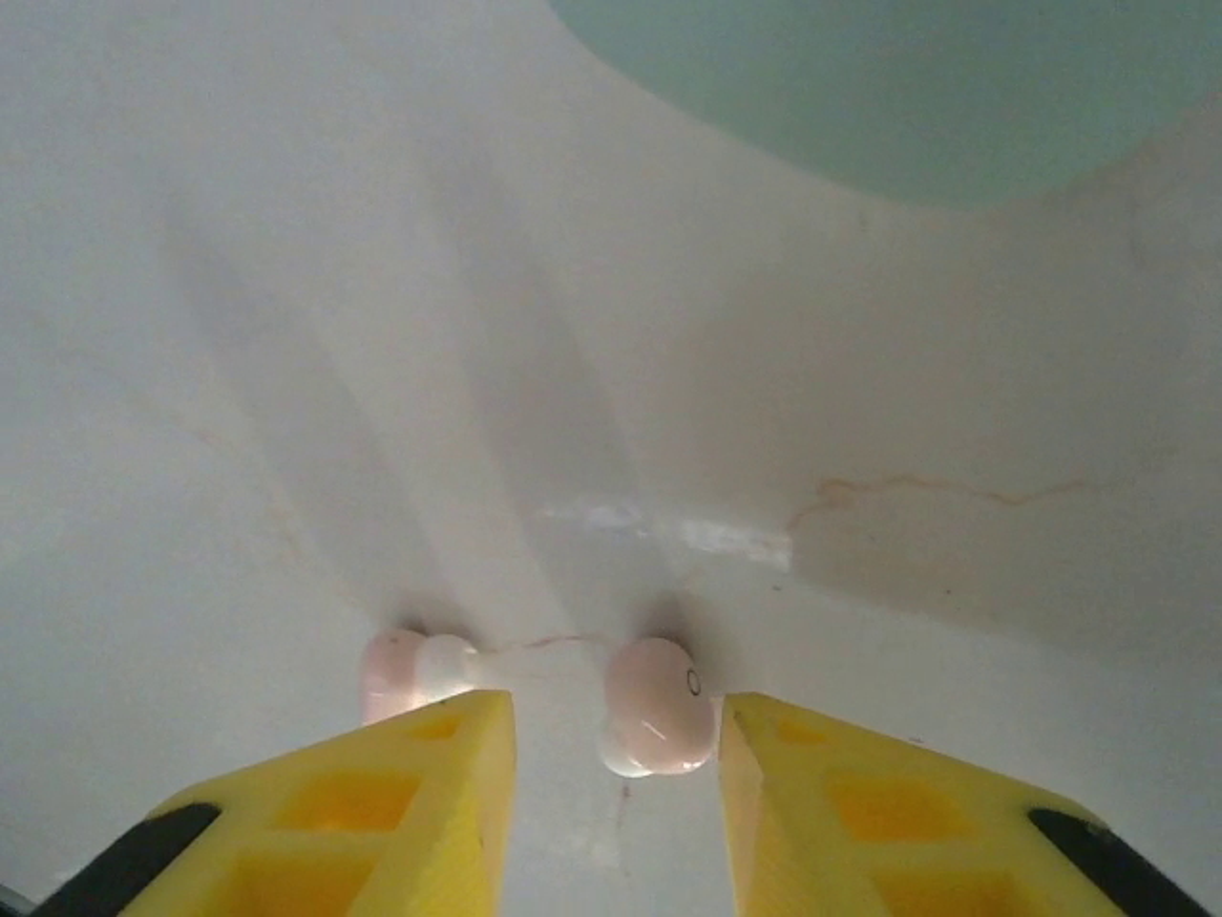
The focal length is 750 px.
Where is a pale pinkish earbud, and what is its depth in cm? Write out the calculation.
Location: (659, 730)
Opposite edges: (657, 639), (657, 772)
Size in pixels = 772 - 639 = 133 px
True size: about 1.9 cm
Depth = focal length * true size / size in pixels = 750 * 1.9 / 133 = 10.7 cm
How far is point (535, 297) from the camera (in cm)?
10.4
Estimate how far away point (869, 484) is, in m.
0.096
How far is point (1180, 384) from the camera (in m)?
0.078
